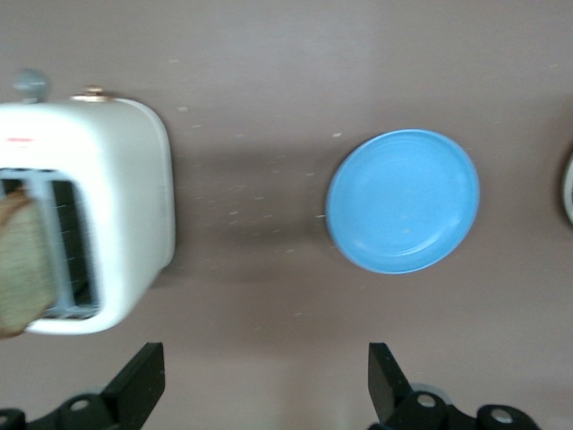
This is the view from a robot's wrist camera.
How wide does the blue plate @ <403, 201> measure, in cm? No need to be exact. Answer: I'd say 20 cm.
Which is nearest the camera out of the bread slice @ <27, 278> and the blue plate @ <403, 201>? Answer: The bread slice sits closer.
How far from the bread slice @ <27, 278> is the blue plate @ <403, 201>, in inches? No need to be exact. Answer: approx 17 in
